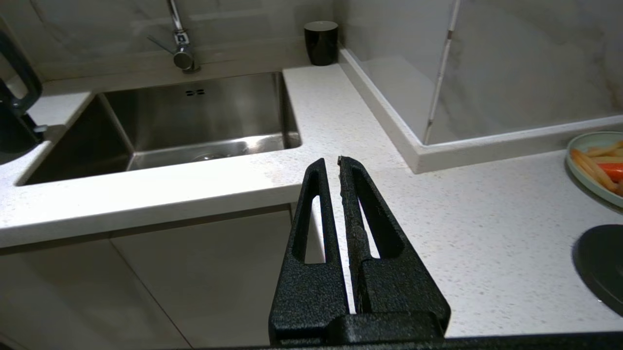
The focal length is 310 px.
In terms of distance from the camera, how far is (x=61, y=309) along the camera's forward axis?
2.051 ft

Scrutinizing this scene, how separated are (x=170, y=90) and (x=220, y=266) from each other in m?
0.509

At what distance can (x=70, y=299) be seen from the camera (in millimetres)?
608

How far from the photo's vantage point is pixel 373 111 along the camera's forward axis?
0.637 m

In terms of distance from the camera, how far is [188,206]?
1.583 feet

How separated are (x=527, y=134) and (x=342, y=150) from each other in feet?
0.979

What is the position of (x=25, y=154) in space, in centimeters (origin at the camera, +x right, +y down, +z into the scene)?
(-54.8, -4.4, 59.3)

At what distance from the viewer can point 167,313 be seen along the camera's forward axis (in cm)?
69.7

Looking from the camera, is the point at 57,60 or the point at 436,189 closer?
the point at 436,189

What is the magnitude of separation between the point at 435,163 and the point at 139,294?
0.624 m

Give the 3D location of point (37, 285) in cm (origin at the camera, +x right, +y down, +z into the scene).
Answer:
(-50.1, 19.7, 56.7)

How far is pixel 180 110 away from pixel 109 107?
0.177 metres

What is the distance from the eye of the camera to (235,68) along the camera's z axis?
0.864 metres

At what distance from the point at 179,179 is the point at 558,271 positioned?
53.8 centimetres

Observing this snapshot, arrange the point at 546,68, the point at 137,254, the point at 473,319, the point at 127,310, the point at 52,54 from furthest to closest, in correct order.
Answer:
the point at 52,54, the point at 127,310, the point at 137,254, the point at 546,68, the point at 473,319

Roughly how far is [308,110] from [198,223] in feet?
1.047

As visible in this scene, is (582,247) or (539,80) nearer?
(582,247)

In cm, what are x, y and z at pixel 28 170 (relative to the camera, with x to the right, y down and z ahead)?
(-51.4, -1.3, 56.2)

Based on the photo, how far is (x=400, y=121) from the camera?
53.9cm

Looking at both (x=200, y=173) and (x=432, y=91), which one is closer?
(x=432, y=91)

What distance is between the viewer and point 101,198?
488 mm

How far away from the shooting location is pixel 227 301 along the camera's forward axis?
0.704 meters

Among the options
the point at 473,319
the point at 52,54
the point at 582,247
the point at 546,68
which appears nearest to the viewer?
the point at 473,319
